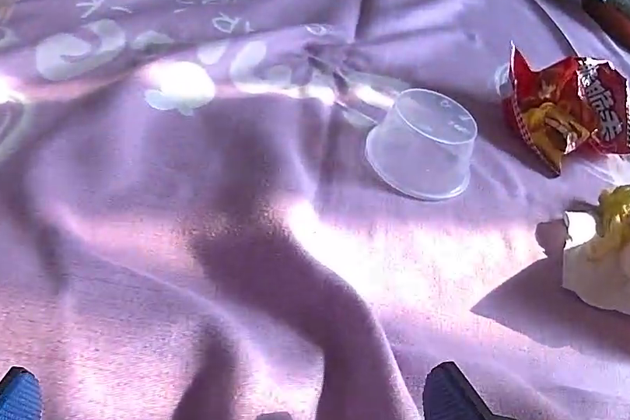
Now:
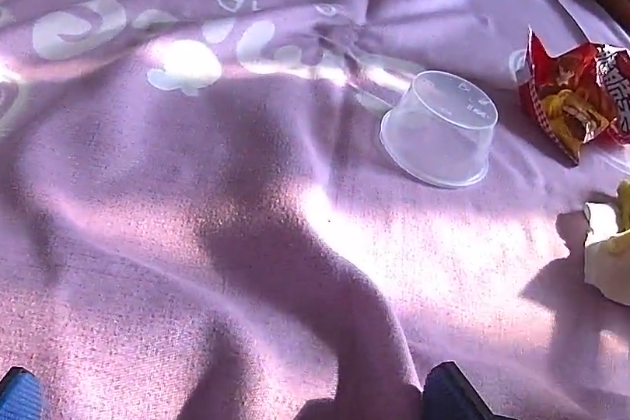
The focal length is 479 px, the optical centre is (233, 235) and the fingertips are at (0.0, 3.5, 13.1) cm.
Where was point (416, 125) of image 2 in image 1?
[400, 141]
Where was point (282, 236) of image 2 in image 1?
[270, 247]
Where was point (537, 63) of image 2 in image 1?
[520, 77]
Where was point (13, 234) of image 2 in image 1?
[22, 246]
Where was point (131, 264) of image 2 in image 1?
[131, 273]
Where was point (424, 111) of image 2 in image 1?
[406, 128]
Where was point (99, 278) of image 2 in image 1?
[102, 286]
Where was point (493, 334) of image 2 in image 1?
[472, 336]
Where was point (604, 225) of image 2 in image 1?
[583, 233]
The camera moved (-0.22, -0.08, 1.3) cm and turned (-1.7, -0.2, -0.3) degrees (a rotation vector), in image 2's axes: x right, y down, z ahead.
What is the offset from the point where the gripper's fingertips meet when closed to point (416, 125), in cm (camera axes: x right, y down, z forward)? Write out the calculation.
Match in image 1: (400, 141)
Lens distortion: too large to triangulate
Estimated depth ≈ 19.6 cm
Right of the camera ≈ 8.1 cm
Down from the camera ≈ -4.8 cm
Offset = (right, down, depth) − fingertips = (8.1, -4.8, 19.6) − (0.0, 3.5, 13.1) = (8.1, -8.3, 6.5) cm
Would closing now pinch that exact spot? no
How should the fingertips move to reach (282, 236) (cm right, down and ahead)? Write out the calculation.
Match in image 1: (270, 247)
Lens distortion: small
With the camera's turn undone = (270, 247) rotated by (1.7, 0.2, 0.3) degrees = (272, 233)
Shift in x = 272 − 282 = -10 px
Pixels from centre = 272 − 233 = 39 px
Depth = (focal length × move right − pixels from centre × move ahead) / shift = (479 × (-0.22) − 39 × 1.3) / (-10) = (-105.38 − 50.7) / (-10) = -156.08 / (-10) = 15.6 cm
Right of the camera = (x − centre x) × depth / focal length = (282 − 233) × 15.6 / 479 = 1.6 cm
Down from the camera = (y − centre y) × depth / focal length = (236 − 235) × 15.6 / 479 = 0.0 cm
Offset = (right, down, depth) − fingertips = (1.6, 0.0, 15.6) − (0.0, 3.5, 13.1) = (1.6, -3.5, 2.5) cm
Would closing now pinch that exact spot? no
